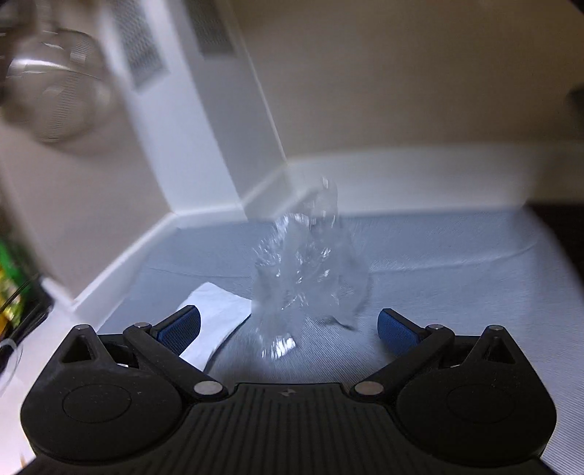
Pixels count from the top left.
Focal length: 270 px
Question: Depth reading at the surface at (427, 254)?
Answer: roughly 233 millimeters

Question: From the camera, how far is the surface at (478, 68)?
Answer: roughly 248 millimeters

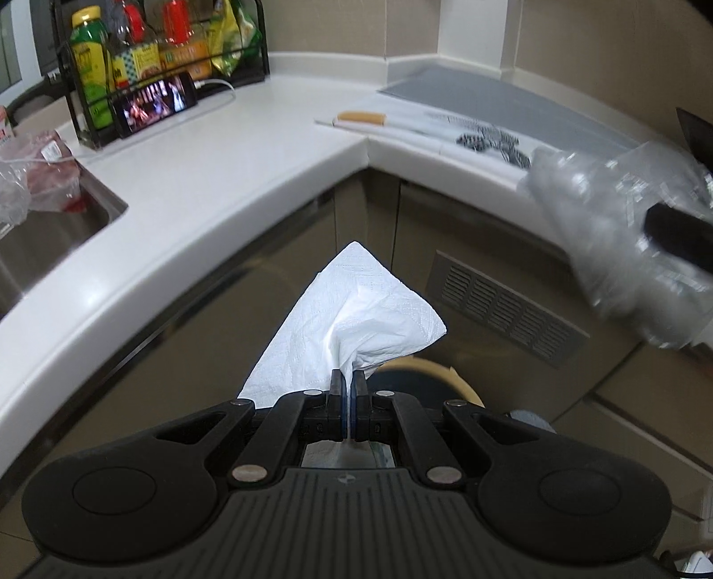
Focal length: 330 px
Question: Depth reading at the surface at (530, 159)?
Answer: roughly 287 millimeters

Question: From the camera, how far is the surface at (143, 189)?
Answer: roughly 295 millimeters

